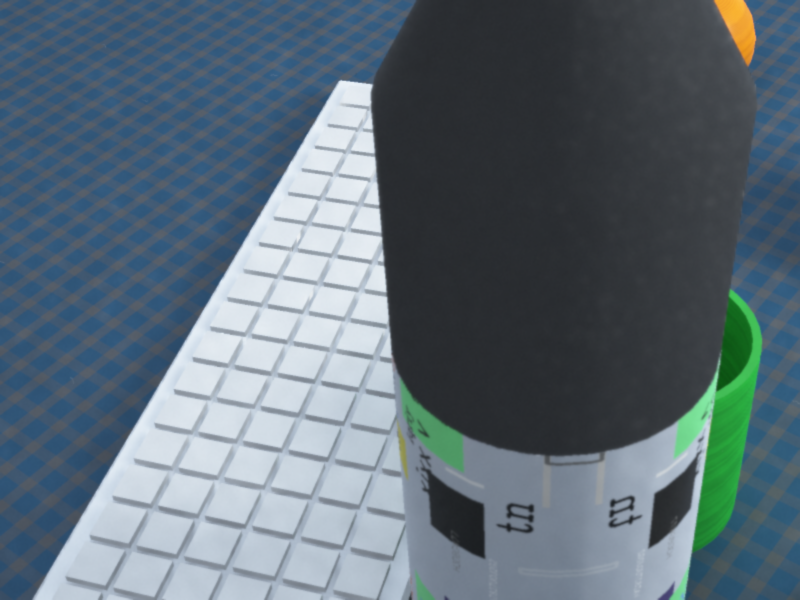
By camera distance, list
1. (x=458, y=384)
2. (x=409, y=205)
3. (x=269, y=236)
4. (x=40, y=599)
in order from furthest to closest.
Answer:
(x=269, y=236), (x=40, y=599), (x=458, y=384), (x=409, y=205)

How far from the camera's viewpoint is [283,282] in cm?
59.2

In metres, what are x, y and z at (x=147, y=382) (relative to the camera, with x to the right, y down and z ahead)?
(-0.108, 0.035, 0.575)

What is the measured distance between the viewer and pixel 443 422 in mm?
339

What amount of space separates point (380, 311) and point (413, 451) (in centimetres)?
21.4

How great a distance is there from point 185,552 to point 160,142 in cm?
28.0

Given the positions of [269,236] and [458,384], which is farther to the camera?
[269,236]

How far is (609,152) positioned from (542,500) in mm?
105

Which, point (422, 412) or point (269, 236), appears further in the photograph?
point (269, 236)

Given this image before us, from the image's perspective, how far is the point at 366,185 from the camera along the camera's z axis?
64.1 cm

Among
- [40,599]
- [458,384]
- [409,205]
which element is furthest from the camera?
[40,599]

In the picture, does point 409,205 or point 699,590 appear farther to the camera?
point 699,590

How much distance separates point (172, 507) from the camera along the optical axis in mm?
502

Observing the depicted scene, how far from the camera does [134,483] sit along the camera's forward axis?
51.2 centimetres

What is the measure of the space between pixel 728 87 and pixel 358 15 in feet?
1.71

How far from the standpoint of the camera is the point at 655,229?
0.937 ft

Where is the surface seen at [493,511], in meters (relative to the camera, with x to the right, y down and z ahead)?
(0.024, 0.055, 0.350)

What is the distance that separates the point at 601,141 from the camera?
274 mm

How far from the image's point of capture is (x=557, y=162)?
275 mm

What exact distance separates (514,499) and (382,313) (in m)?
0.24

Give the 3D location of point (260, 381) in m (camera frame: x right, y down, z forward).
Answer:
(-0.057, 0.033, 0.548)

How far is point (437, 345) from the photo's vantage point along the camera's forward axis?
1.056 ft

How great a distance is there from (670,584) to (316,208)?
298 mm
